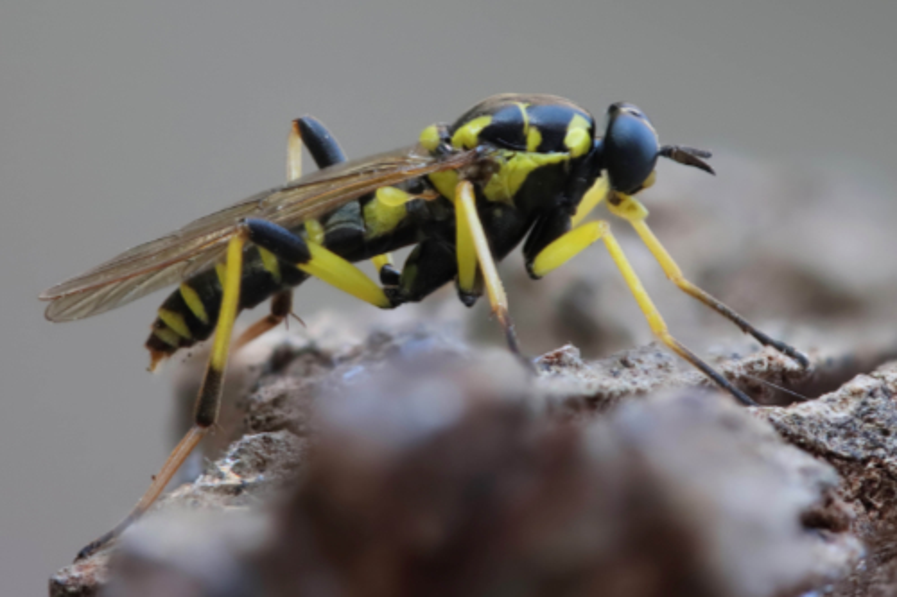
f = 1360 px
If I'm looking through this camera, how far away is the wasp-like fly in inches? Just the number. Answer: 1.1
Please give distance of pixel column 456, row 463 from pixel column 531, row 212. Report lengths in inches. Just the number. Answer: 0.5
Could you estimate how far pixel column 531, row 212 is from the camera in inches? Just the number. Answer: 1.0
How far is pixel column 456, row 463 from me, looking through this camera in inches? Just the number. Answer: 0.6
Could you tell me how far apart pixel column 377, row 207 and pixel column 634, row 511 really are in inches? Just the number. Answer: 0.5
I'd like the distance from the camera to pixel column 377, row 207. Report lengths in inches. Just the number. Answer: 1.1
